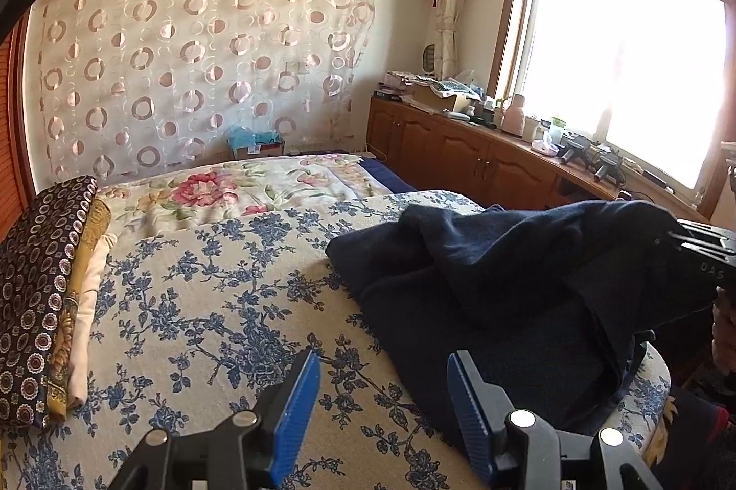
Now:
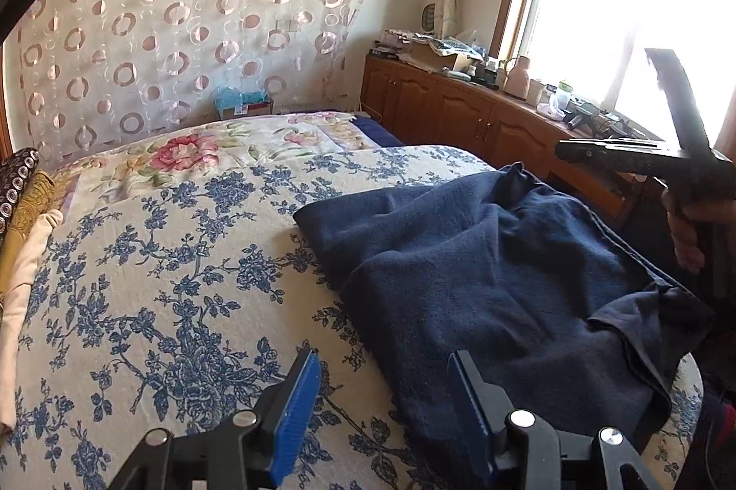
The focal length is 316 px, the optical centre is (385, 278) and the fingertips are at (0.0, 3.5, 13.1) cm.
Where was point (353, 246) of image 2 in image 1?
[372, 271]
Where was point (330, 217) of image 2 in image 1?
[354, 250]
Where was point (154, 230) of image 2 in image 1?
[212, 256]
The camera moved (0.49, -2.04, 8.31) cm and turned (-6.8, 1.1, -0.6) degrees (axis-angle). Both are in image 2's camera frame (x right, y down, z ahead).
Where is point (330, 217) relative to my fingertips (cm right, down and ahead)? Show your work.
Same point in image 1: (354, 250)
Lens distortion: too large to triangulate
Depth by eye ≈ 23.5 cm
Right of the camera = (x − centre x) × depth / focal length = (330 − 385) × 23.5 / 316 = -4.1 cm
Down from the camera = (y − centre y) × depth / focal length = (217 − 278) × 23.5 / 316 = -4.5 cm
Offset = (right, down, depth) − fingertips = (-4.1, -4.5, 23.5) − (0.0, 3.5, 13.1) = (-4.1, -8.0, 10.4) cm
Between the fingers? no
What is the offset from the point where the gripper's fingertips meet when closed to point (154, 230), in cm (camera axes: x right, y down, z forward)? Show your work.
Same point in image 1: (212, 256)
Lens distortion: too large to triangulate
Depth by eye ≈ 21.8 cm
Right of the camera ≈ -20.1 cm
Down from the camera ≈ -4.2 cm
Offset = (right, down, depth) − fingertips = (-20.1, -4.2, 21.8) − (0.0, 3.5, 13.1) = (-20.1, -7.7, 8.7) cm
Between the fingers? no
